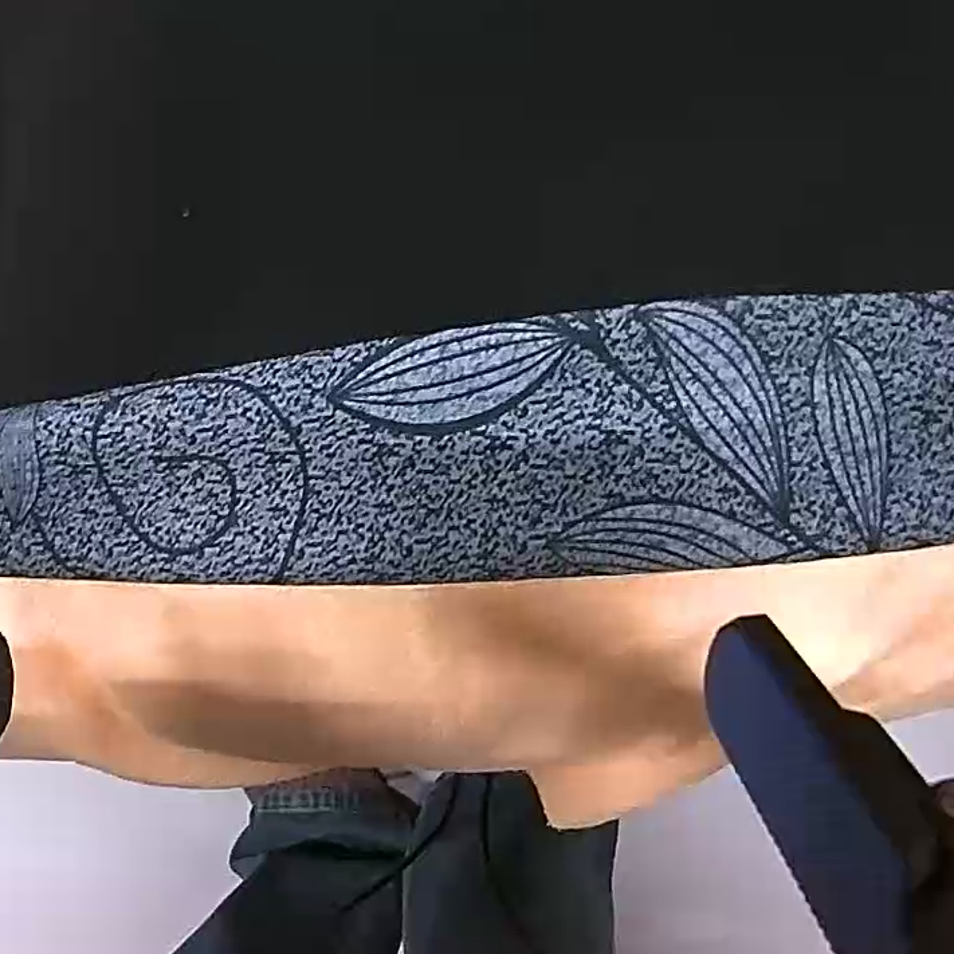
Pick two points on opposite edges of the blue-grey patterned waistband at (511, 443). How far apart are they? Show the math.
Real span ≈ 6.0 cm
Endpoints: (503, 320), (520, 577)
Span in the image = sqrt((520 - 503)^2 + (577 - 320)^2) = 258 px
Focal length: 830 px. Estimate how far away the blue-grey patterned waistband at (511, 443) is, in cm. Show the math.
Depth = focal length * real span / span in the image = 830 * 6.0 / 258 = 19.3 cm
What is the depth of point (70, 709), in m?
0.279
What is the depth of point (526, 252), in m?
0.189
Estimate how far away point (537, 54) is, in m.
0.190
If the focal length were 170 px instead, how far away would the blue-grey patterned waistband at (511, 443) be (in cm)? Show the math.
Depth = focal length * real span / span in the image = 170 * 6.0 / 258 = 4.0 cm
